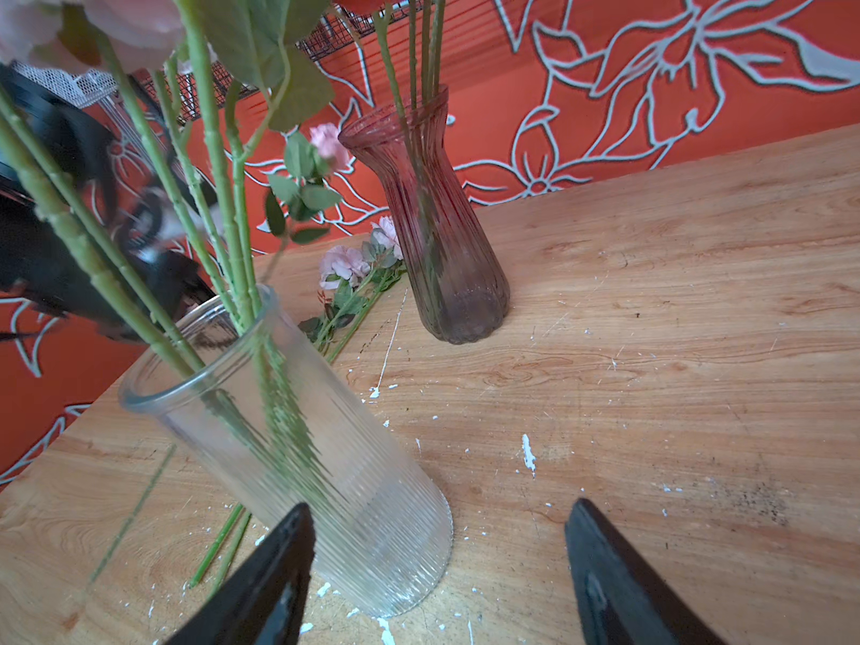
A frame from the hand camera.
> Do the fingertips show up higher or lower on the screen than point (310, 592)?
higher
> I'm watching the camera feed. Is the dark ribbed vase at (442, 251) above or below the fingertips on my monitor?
above
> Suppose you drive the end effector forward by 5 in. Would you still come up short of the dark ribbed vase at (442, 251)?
yep
